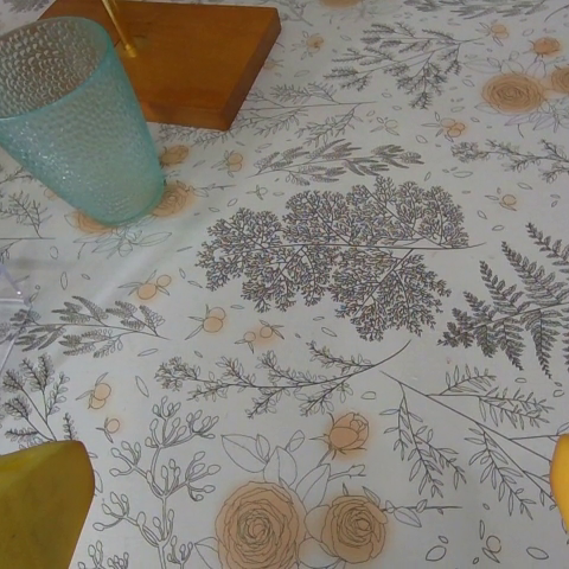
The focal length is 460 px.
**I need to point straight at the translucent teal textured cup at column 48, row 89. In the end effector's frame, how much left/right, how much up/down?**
left by 15.1 cm; up by 6.2 cm

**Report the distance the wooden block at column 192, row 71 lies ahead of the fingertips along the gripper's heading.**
30.2 cm

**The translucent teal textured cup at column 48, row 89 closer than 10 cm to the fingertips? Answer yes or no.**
no

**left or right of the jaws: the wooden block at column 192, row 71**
left

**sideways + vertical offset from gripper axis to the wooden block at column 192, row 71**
left by 8.9 cm; up by 7.0 cm

